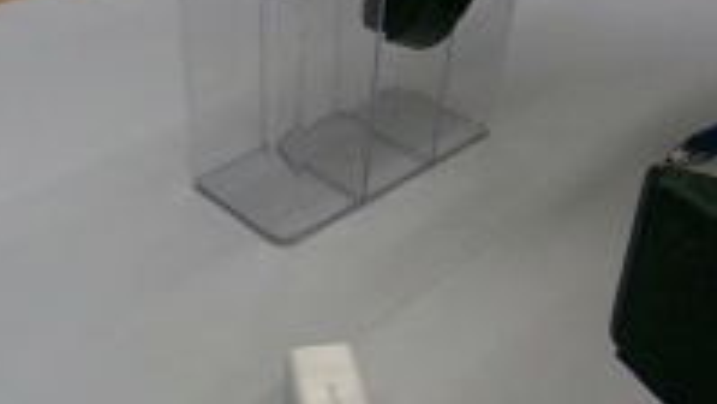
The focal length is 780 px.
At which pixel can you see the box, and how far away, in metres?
(300, 73), 0.257 metres

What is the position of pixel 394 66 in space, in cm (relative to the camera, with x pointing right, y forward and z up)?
(1.1, 29.2, 4.9)

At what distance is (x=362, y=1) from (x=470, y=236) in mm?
101

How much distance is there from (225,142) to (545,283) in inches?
4.94

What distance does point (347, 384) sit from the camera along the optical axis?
216 mm

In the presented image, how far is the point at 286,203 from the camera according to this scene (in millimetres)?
287

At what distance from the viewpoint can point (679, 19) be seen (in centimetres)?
49.5

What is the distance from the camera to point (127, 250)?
0.943ft

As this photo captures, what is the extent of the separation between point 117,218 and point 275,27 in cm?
11.0

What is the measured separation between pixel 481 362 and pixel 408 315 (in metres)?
0.029

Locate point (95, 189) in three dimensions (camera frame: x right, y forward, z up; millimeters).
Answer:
(-111, 318, 6)

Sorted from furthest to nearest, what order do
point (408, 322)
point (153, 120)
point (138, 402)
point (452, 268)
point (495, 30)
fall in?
point (153, 120) > point (495, 30) > point (452, 268) > point (408, 322) > point (138, 402)

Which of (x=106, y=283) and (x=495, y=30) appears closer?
(x=106, y=283)

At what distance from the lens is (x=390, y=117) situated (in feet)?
1.003

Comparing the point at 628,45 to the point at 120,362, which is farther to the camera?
the point at 628,45

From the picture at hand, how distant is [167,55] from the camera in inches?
16.98

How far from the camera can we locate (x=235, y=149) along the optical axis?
0.287m

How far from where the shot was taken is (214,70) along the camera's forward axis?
0.276 m
